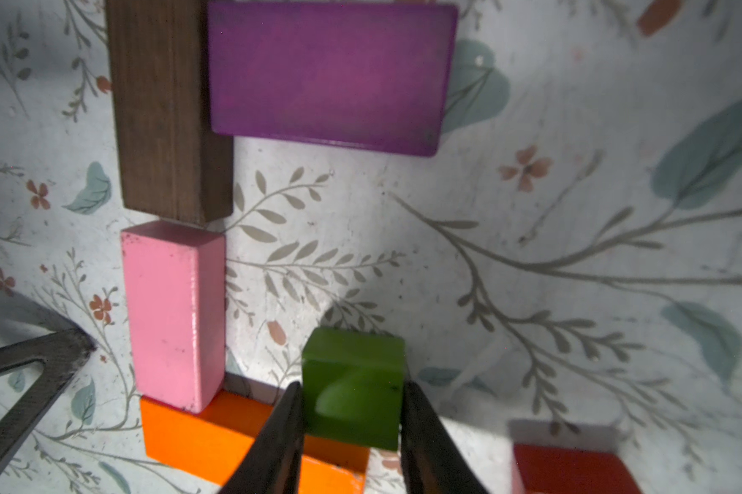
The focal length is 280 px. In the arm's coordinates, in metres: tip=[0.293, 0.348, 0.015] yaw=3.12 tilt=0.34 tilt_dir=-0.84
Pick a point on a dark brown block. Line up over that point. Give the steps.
Dark brown block: pixel (165, 106)
Where the gripper would land: (357, 397)
Gap right in the image ≈ -0.052 m
Gap up in the image ≈ 0.085 m
Image right, in the arm's axes = (cos(yaw), sin(yaw)) = (cos(3.12), sin(3.12)) = (-1.000, 0.022)
Image up, in the arm's axes = (-sin(yaw), cos(yaw)) = (-0.022, -1.000)
Move = gap right · image right + gap up · image up = -0.052 · (-1.000, 0.022) + 0.085 · (-0.022, -1.000) = (0.050, -0.086) m
Target = tip + move = (0.293, 0.348) + (0.050, -0.086) = (0.343, 0.262) m
Length of the move = √(0.050² + (-0.086)²) = 0.099 m
Lined up already (within 0.02 m)? 0.099 ≥ 0.02, so no
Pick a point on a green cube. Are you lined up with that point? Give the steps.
Green cube: pixel (353, 364)
Where the gripper would land: (357, 397)
Gap right in the image ≈ 0.001 m
Gap up in the image ≈ 0.019 m
Image right, in the arm's axes = (cos(yaw), sin(yaw)) = (cos(3.12), sin(3.12)) = (-1.000, 0.022)
Image up, in the arm's axes = (-sin(yaw), cos(yaw)) = (-0.022, -1.000)
Move = gap right · image right + gap up · image up = 0.001 · (-1.000, 0.022) + 0.019 · (-0.022, -1.000) = (-0.001, -0.019) m
Target = tip + move = (0.293, 0.348) + (-0.001, -0.019) = (0.292, 0.329) m
Length of the move = √((-0.001)² + (-0.019)²) = 0.019 m
Lined up (within 0.02 m)? 0.019 < 0.02, so yes
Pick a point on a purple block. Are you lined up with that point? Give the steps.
Purple block: pixel (331, 75)
Where the gripper would land: (357, 397)
Gap right in the image ≈ -0.005 m
Gap up in the image ≈ 0.089 m
Image right, in the arm's axes = (cos(yaw), sin(yaw)) = (cos(3.12), sin(3.12)) = (-1.000, 0.022)
Image up, in the arm's axes = (-sin(yaw), cos(yaw)) = (-0.022, -1.000)
Move = gap right · image right + gap up · image up = -0.005 · (-1.000, 0.022) + 0.089 · (-0.022, -1.000) = (0.003, -0.089) m
Target = tip + move = (0.293, 0.348) + (0.003, -0.089) = (0.296, 0.259) m
Length of the move = √(0.003² + (-0.089)²) = 0.089 m
Lined up (within 0.02 m)? 0.089 ≥ 0.02, so no
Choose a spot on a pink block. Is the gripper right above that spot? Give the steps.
Pink block: pixel (168, 311)
Where the gripper would land: (357, 397)
Gap right in the image ≈ -0.063 m
Gap up in the image ≈ 0.026 m
Image right, in the arm's axes = (cos(yaw), sin(yaw)) = (cos(3.12), sin(3.12)) = (-1.000, 0.022)
Image up, in the arm's axes = (-sin(yaw), cos(yaw)) = (-0.022, -1.000)
Move = gap right · image right + gap up · image up = -0.063 · (-1.000, 0.022) + 0.026 · (-0.022, -1.000) = (0.062, -0.027) m
Target = tip + move = (0.293, 0.348) + (0.062, -0.027) = (0.355, 0.321) m
Length of the move = √(0.062² + (-0.027)²) = 0.068 m
Lined up (within 0.02 m)? 0.068 ≥ 0.02, so no
